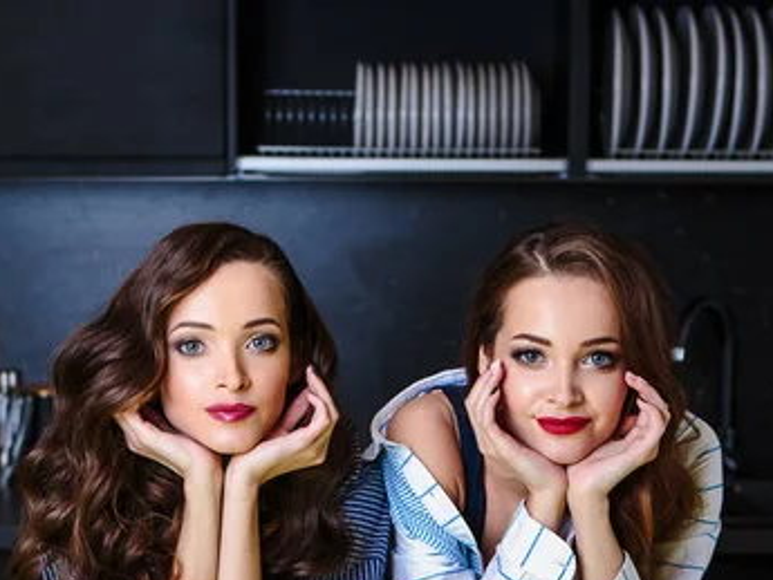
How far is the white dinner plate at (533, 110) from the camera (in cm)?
294.7
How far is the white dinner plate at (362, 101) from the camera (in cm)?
290.8
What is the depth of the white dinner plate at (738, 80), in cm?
289.5
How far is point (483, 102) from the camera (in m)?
2.902
